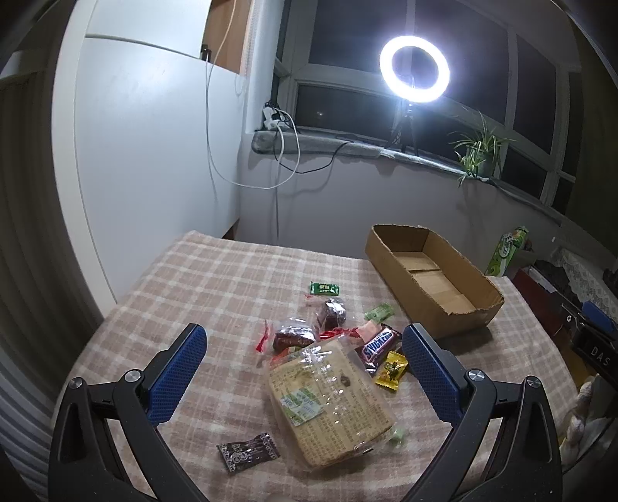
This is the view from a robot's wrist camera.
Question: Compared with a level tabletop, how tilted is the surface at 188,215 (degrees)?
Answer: 89

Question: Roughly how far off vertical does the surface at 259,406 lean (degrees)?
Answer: 90

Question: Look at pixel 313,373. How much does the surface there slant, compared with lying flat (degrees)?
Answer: 16

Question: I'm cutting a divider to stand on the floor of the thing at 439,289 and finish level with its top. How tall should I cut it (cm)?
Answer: 6

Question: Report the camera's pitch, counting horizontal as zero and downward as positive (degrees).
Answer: 30

